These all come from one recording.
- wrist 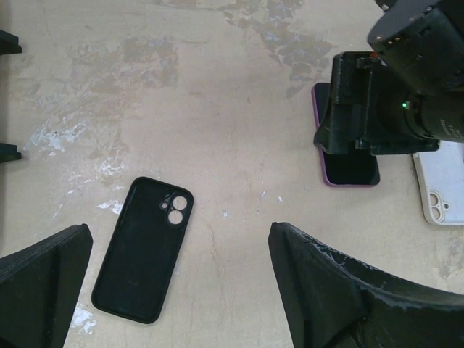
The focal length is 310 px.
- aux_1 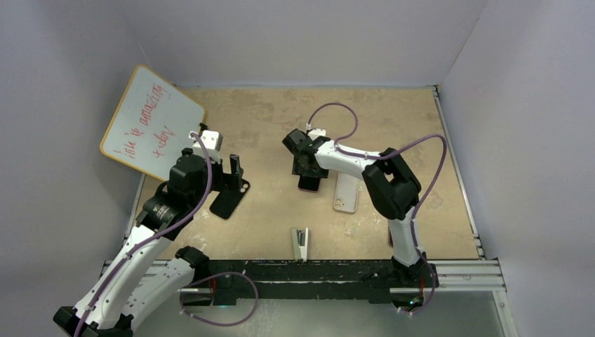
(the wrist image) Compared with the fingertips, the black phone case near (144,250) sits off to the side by 5.1 centimetres to the left.
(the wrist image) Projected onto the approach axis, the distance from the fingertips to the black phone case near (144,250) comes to 9.3 centimetres.
